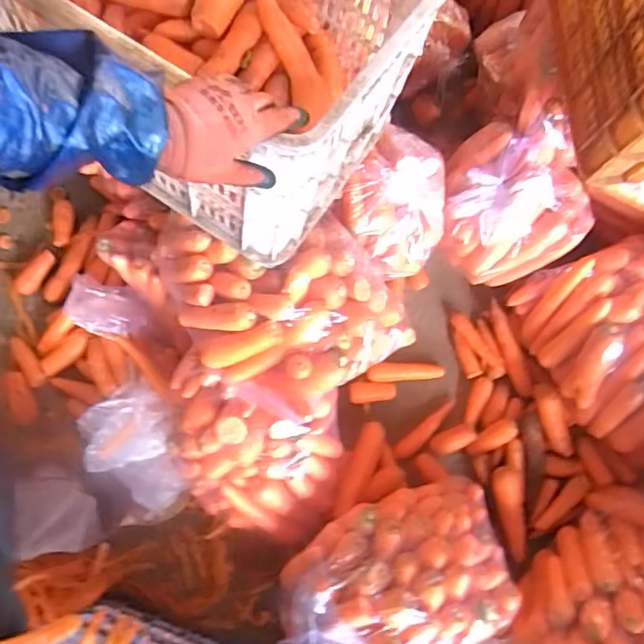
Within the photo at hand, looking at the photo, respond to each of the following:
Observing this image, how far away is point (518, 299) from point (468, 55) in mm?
585

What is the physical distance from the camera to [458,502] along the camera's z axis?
38.86 inches

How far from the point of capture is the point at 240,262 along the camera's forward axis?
0.819 meters

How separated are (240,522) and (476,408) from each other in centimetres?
50.8

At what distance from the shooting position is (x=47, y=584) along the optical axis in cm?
99.4

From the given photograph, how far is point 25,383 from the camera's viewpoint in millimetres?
1168

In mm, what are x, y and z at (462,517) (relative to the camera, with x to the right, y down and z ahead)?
(236, 329, 961)

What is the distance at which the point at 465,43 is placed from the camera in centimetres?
123.5

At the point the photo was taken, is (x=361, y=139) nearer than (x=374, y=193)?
Yes

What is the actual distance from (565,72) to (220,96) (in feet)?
2.019

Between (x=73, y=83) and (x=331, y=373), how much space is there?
1.688 ft

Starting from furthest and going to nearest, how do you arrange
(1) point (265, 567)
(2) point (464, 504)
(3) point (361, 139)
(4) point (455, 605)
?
(1) point (265, 567), (2) point (464, 504), (4) point (455, 605), (3) point (361, 139)

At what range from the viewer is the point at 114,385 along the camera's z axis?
44.43 inches

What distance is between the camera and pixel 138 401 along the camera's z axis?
1.070 m

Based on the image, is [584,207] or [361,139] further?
[584,207]

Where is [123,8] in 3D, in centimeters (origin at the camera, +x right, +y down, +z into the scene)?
(-27.1, -42.8, 77.9)

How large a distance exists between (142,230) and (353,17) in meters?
0.558

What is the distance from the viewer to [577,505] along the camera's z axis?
1107 mm

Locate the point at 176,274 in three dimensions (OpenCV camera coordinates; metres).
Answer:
(-0.222, -0.072, 0.869)

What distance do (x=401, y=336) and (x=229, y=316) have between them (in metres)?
0.293

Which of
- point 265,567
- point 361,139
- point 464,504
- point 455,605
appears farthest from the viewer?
point 265,567

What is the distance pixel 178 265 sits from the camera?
0.858m
